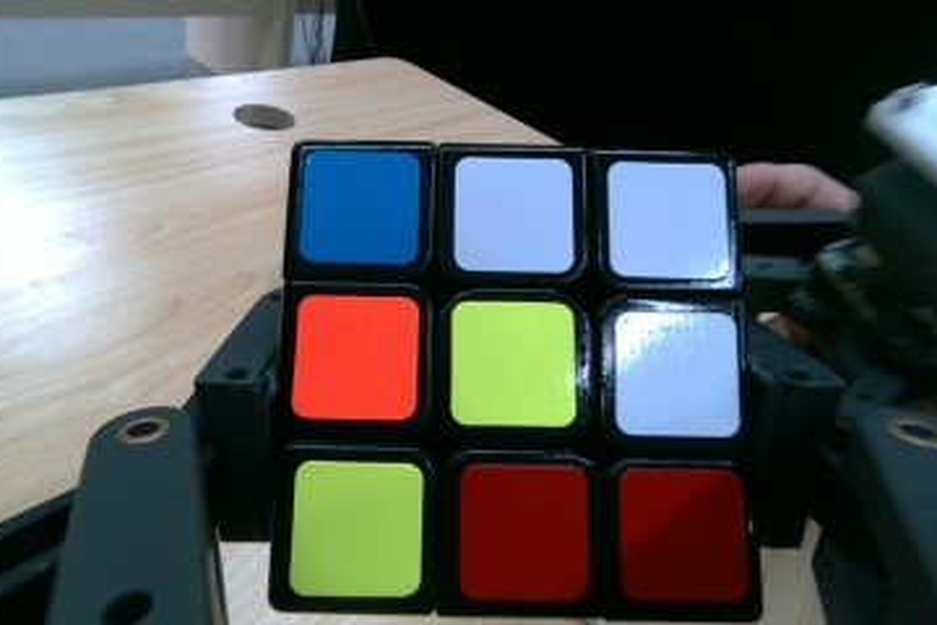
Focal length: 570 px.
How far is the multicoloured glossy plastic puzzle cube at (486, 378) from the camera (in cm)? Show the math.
True size ~ 6.3 cm
Endpoints: (280, 374), (743, 385)
Apparent size = sqrt((743 - 280)**2 + (385 - 374)**2) = 463 px
Distance = focal length * true size / apparent size = 570 * 6.3 / 463 = 7.8 cm
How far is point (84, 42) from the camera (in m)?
1.816
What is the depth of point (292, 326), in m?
0.080
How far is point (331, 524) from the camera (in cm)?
7.5
